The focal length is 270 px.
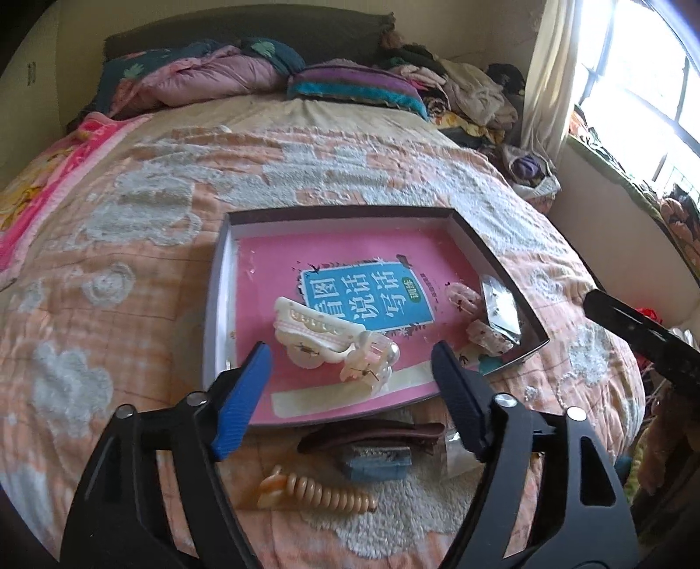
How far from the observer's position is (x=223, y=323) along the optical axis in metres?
0.216

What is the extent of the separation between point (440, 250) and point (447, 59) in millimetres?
2178

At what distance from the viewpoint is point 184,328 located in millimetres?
208

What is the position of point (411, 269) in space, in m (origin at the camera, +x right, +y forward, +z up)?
(0.070, 0.302, 0.011)

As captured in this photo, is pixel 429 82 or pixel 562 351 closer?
pixel 562 351

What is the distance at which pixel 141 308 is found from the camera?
208 mm

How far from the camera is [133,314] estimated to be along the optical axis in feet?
0.663

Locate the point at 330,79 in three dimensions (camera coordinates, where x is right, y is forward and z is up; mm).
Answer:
(-74, 879, 809)

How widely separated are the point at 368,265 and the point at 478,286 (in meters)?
0.139

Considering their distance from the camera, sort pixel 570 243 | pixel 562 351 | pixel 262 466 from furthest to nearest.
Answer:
pixel 570 243 → pixel 562 351 → pixel 262 466

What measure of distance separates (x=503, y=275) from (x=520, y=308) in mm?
46

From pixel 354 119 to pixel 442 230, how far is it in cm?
59.7

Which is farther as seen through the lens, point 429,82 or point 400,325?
point 429,82

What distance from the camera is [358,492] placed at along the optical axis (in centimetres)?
14.4

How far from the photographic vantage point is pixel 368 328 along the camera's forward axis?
0.794ft

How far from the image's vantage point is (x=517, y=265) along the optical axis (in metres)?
0.356

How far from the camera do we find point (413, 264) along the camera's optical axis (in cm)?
31.0

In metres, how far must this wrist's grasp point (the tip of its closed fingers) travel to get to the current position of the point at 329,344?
0.068

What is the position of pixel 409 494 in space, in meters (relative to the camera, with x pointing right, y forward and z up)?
(0.045, 0.150, -0.162)

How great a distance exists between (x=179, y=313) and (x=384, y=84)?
3.788 ft

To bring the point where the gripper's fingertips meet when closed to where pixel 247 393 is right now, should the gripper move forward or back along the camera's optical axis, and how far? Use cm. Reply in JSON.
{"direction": "back", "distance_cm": 4.7}

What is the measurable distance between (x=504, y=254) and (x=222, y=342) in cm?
39.2

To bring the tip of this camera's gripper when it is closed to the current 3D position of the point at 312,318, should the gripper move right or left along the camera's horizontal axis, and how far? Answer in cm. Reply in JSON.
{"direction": "left", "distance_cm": 2.8}

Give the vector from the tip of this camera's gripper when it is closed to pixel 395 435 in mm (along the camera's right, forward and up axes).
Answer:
(31, 26, -70)

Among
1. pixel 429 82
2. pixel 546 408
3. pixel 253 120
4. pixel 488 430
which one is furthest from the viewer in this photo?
pixel 429 82

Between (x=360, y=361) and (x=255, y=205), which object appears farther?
(x=255, y=205)

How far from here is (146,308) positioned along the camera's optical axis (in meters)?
0.210
